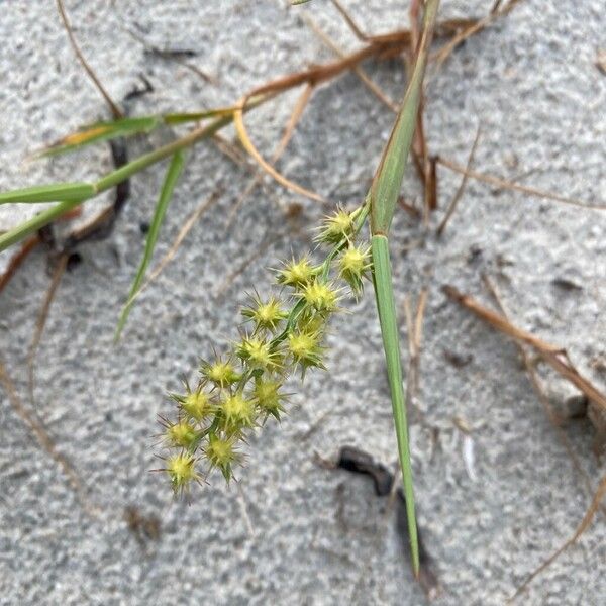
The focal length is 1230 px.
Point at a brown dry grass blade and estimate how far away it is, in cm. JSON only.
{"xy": [43, 321], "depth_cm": 31.6}
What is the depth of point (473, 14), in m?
0.332
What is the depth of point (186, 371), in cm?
31.8
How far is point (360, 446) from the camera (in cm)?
31.6
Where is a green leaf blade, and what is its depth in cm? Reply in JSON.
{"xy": [395, 378], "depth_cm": 23.0}
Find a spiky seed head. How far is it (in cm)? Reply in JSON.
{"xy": [355, 267], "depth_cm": 23.9}
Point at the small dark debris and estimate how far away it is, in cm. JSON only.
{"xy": [383, 489], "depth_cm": 31.4}
